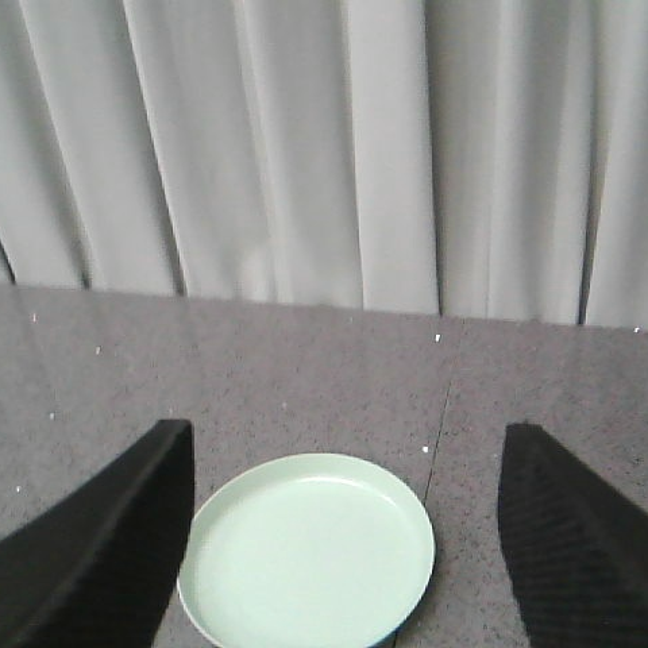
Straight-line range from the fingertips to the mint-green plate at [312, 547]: 42.1 cm.
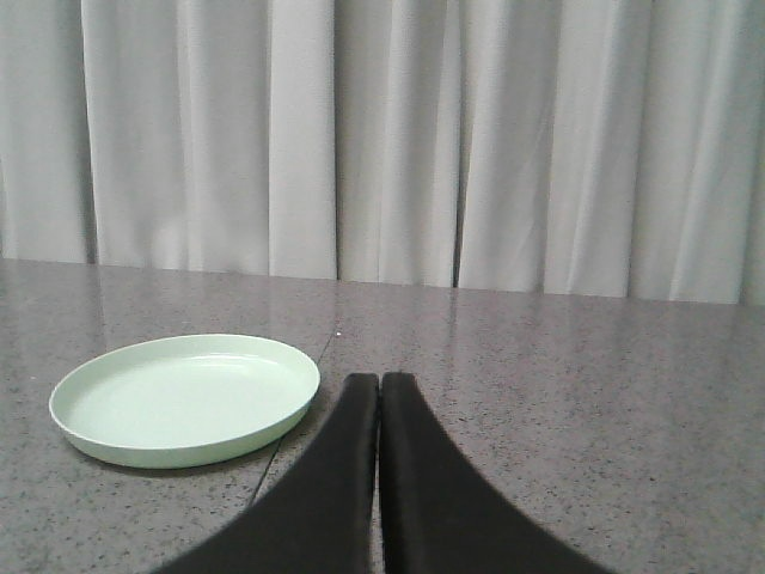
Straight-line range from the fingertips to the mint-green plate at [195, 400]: 36.8 cm.
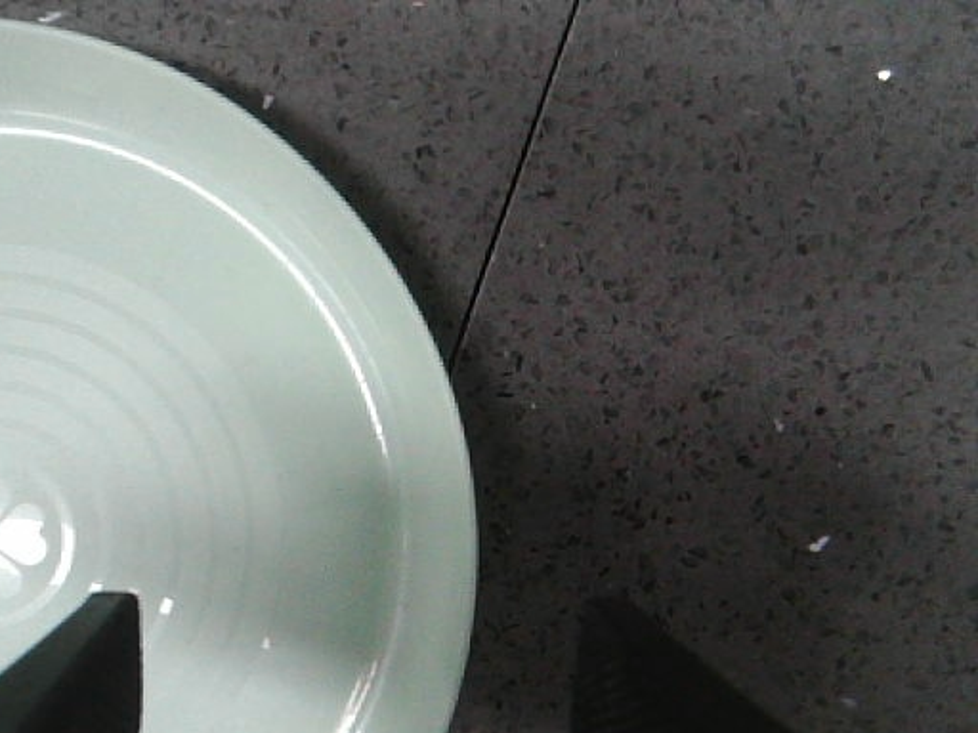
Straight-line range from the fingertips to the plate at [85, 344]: 9.9 cm.
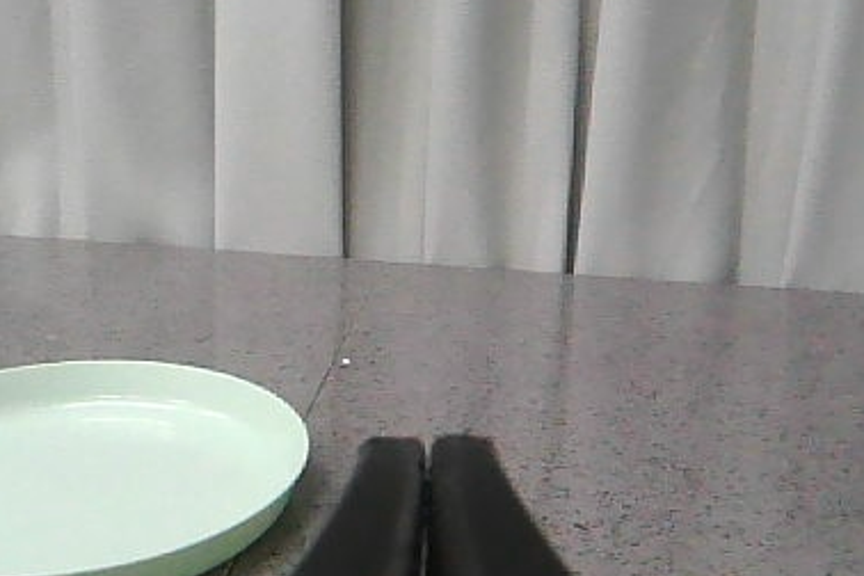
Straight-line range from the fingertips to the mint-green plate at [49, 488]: 36.9 cm.
